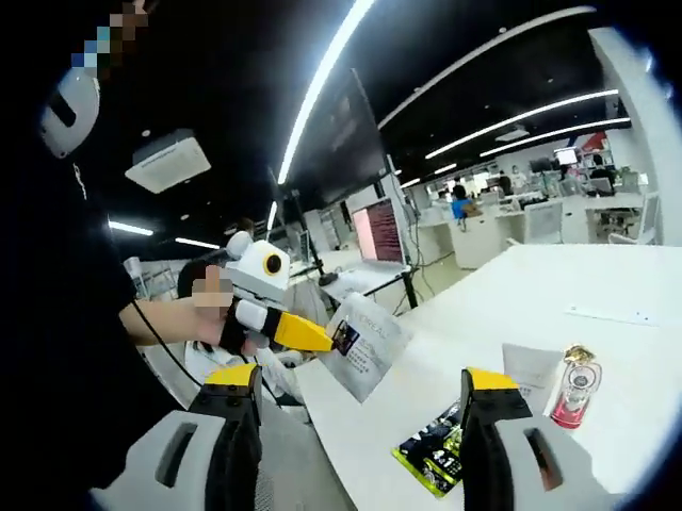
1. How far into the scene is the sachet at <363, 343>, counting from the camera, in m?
0.149
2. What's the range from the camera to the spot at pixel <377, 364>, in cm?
13.7
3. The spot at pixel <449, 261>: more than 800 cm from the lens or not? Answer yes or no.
No
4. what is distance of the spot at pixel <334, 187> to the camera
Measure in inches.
36.0
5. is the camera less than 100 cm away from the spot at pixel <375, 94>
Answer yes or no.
No
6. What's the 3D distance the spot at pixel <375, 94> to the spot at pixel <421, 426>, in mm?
3514
